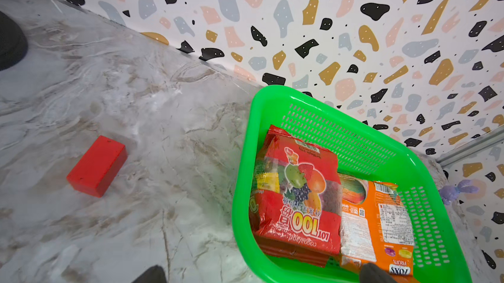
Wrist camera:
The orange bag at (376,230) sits 28.2 cm from the gripper's fingertips.
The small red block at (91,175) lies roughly 21.7 cm from the fingertips.
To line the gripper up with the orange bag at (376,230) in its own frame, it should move 17.5 cm to the right and 14.1 cm down.
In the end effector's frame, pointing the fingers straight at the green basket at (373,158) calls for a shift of 22.1 cm to the right and 8.6 cm down.
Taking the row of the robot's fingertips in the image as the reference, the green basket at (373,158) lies above it.
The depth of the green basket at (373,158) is 39.8 cm.
